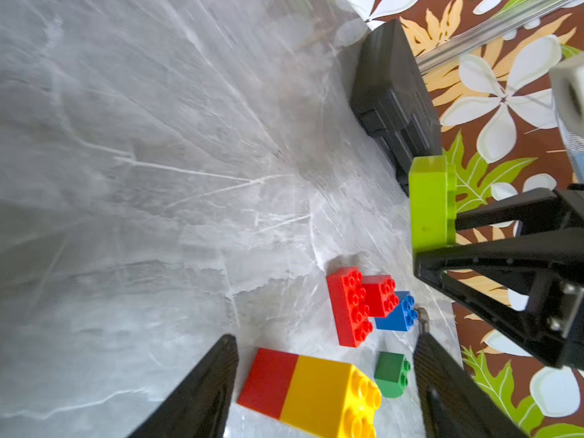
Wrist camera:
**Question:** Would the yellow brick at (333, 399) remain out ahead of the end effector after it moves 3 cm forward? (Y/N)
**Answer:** N

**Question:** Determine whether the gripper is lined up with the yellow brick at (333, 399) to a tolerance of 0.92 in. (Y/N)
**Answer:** N

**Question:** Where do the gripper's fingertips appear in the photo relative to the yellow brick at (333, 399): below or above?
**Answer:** above

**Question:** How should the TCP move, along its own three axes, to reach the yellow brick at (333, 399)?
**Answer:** right by 0.4 cm, down by 5.4 cm, forward by 1.3 cm

